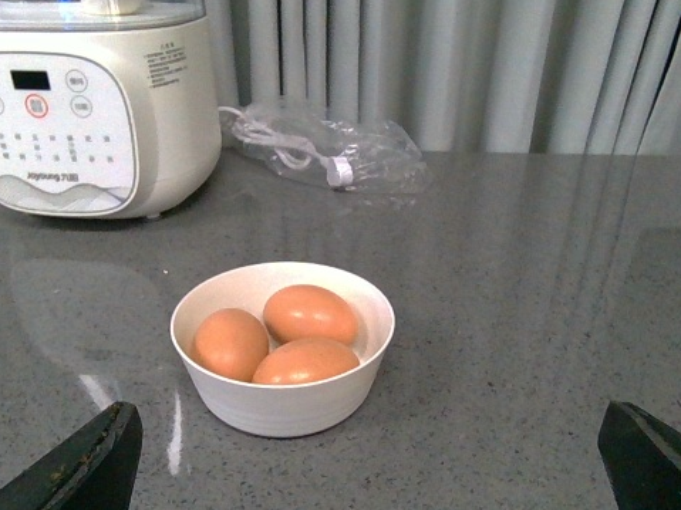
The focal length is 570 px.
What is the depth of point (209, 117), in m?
0.540
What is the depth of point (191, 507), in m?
0.251
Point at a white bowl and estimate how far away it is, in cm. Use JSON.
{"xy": [307, 408], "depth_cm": 26.8}
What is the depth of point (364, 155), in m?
0.592
